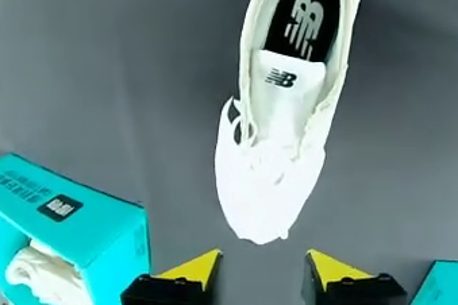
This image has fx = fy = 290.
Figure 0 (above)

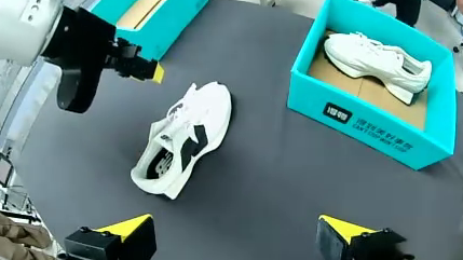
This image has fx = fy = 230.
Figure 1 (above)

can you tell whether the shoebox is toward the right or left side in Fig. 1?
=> Right.
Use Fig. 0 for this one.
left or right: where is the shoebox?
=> Left.
